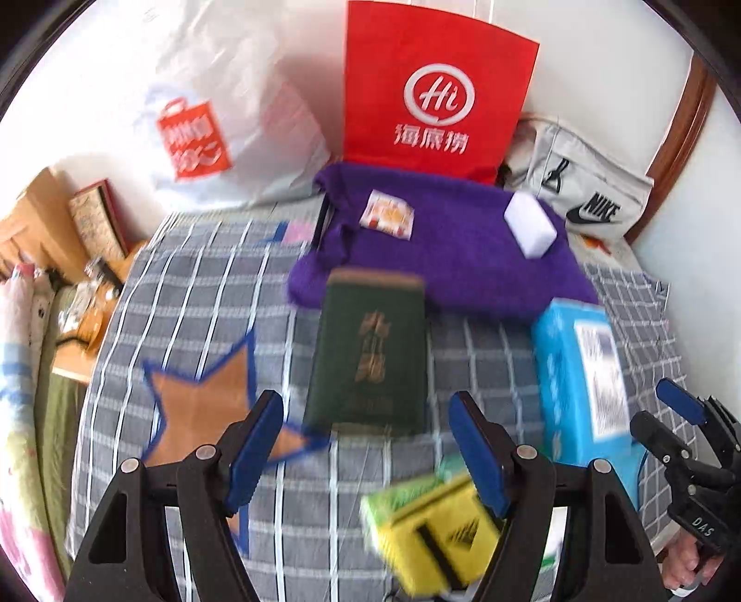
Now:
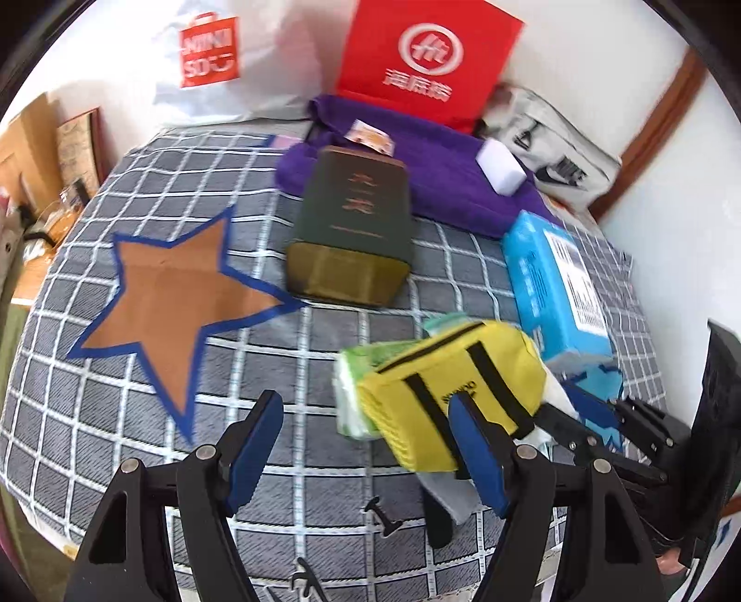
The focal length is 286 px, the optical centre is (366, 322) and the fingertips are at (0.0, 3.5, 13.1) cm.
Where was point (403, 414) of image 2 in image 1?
[411, 557]
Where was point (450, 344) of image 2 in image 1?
[458, 492]
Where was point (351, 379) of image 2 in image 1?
[373, 520]
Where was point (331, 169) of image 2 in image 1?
[340, 311]
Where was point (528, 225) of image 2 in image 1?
[557, 320]
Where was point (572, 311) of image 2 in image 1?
[591, 422]
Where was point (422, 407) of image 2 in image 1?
[428, 552]
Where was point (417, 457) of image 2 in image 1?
[419, 588]
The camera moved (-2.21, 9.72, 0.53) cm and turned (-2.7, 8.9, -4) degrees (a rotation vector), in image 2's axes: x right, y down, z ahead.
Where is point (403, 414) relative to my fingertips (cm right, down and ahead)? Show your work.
In image 1: (411, 557)
Lens distortion: too large to triangulate
Estimated depth ≈ 13.3 cm
Right of the camera ≈ 1.8 cm
Down from the camera ≈ 4.5 cm
From the fingertips = (right, down, depth) − fingertips = (1.8, 4.5, 13.3) − (0.0, 3.5, 13.1) = (1.8, 1.0, 0.2) cm
Between the fingers? maybe
